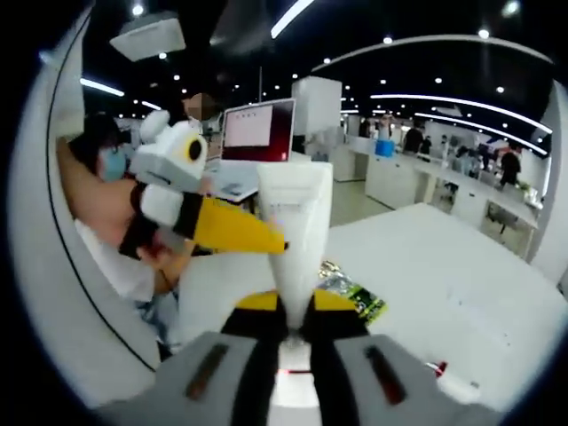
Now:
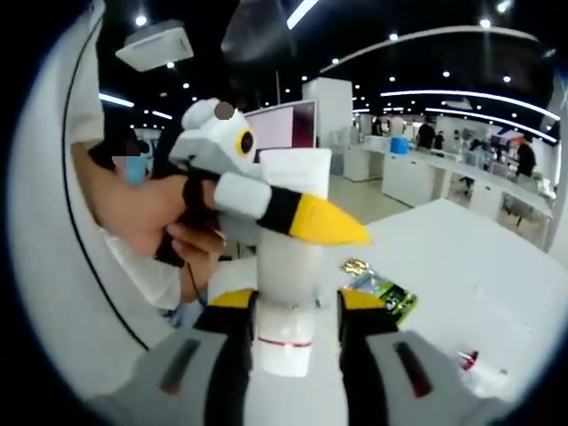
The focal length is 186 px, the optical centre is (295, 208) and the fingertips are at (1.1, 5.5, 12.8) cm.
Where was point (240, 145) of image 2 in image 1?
[188, 154]
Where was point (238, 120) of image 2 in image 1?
[186, 130]
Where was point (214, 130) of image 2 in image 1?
[164, 142]
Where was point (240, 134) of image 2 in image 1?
[187, 143]
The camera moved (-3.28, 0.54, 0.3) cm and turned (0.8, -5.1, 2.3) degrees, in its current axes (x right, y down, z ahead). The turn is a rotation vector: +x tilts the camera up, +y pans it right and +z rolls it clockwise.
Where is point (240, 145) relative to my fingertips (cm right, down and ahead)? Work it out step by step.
In image 1: (188, 154)
Lens distortion: too large to triangulate
Estimated depth ≈ 16.2 cm
Right of the camera ≈ -5.2 cm
Down from the camera ≈ -5.9 cm
Offset = (right, down, depth) - fingertips = (-5.2, -5.9, 16.2) - (1.1, 5.5, 12.8) = (-6.3, -11.4, 3.4) cm
Between the fingers? no
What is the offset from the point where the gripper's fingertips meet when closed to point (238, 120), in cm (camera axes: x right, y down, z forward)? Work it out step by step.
In image 1: (186, 130)
Lens distortion: too large to triangulate
Estimated depth ≈ 15.6 cm
Right of the camera ≈ -5.4 cm
Down from the camera ≈ -8.4 cm
Offset = (right, down, depth) - fingertips = (-5.4, -8.4, 15.6) - (1.1, 5.5, 12.8) = (-6.5, -13.9, 2.8) cm
Between the fingers? no
